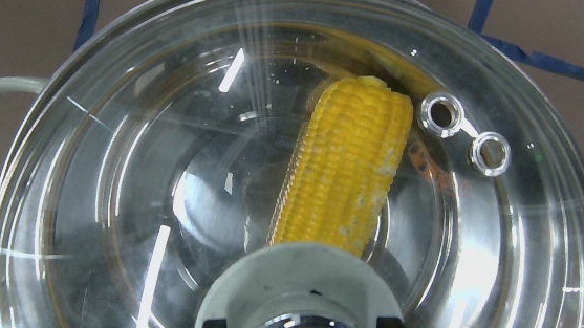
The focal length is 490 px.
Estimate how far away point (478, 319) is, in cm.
23.7
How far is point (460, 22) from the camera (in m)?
0.32
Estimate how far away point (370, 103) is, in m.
0.23
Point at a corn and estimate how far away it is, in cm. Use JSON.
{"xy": [341, 172], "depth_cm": 23.5}
